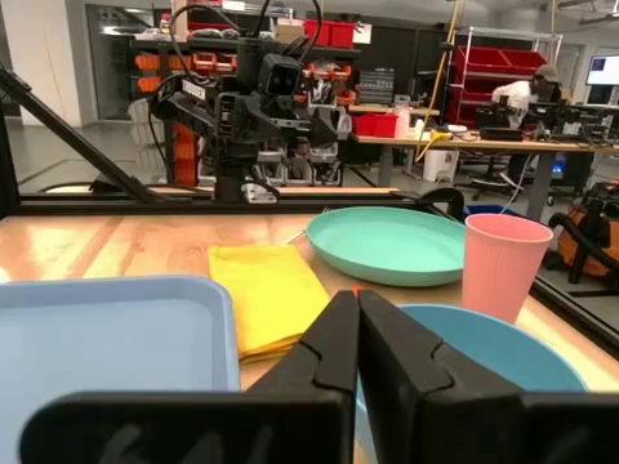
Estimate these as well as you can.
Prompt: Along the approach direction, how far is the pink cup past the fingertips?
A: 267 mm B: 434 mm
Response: A

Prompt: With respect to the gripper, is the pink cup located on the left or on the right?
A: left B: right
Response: B

